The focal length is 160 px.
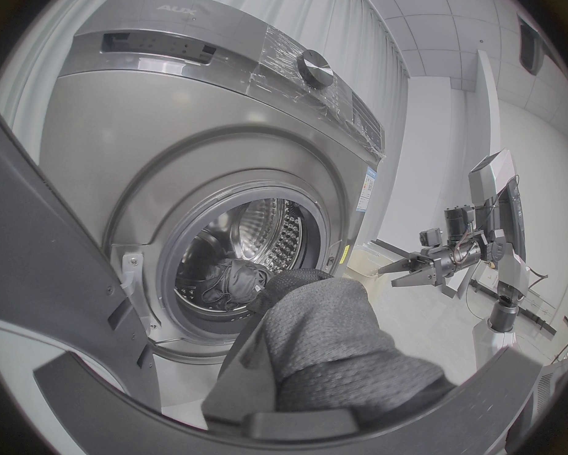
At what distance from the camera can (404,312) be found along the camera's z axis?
0.870 metres

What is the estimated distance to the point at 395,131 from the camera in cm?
157.1

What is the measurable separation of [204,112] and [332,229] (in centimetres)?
31.2

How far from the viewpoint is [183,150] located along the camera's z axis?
0.131 metres

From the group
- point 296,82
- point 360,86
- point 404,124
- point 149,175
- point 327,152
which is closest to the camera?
point 149,175

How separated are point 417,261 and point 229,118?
403mm

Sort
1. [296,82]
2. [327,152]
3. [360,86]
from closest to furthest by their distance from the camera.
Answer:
[296,82] < [327,152] < [360,86]

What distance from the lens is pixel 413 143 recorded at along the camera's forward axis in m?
1.746

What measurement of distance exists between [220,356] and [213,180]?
1.172 feet

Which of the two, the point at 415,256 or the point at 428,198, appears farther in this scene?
the point at 428,198

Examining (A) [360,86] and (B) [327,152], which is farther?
(A) [360,86]

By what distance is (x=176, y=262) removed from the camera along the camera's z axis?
0.165 m

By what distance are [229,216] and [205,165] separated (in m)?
0.343

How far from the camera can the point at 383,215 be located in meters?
2.166

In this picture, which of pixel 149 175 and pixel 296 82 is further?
pixel 296 82

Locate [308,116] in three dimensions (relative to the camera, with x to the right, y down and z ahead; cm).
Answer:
(3.4, -15.3, 18.9)

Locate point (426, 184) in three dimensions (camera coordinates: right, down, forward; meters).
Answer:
(2.031, -0.607, 1.750)

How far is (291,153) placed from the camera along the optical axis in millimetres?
208

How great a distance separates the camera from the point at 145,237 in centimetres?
13.9

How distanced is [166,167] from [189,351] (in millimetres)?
310

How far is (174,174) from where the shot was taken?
0.136 metres

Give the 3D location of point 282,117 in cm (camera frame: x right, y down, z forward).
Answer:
(-0.2, -13.5, 17.1)

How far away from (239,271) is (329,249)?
23.3cm
